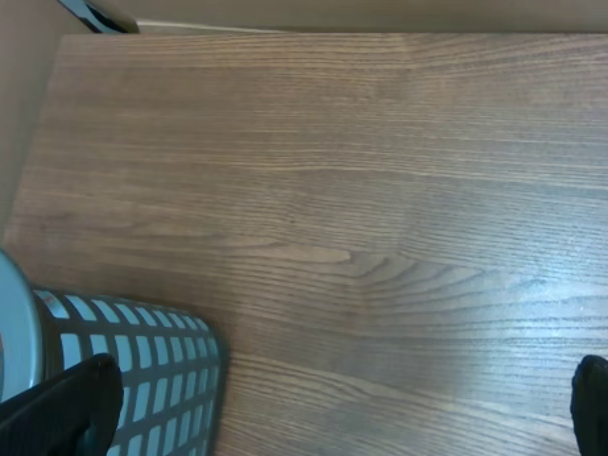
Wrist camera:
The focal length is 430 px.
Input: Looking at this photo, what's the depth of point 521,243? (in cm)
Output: 39.3 centimeters
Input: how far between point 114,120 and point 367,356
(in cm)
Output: 43.8 centimeters
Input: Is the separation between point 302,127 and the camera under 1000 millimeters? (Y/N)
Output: Y
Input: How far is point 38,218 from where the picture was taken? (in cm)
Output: 58.5 centimeters
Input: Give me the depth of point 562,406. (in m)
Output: 0.356 meters
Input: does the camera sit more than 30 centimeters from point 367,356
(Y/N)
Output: Y
